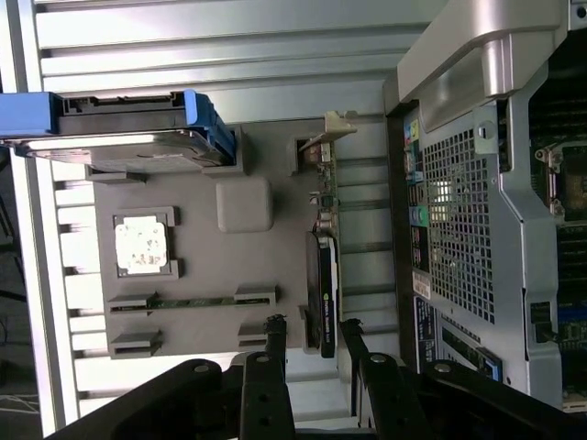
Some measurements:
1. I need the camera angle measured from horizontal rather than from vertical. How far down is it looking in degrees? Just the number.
88
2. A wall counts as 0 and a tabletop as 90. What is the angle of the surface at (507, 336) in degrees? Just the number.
0
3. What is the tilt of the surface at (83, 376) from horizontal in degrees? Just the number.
0
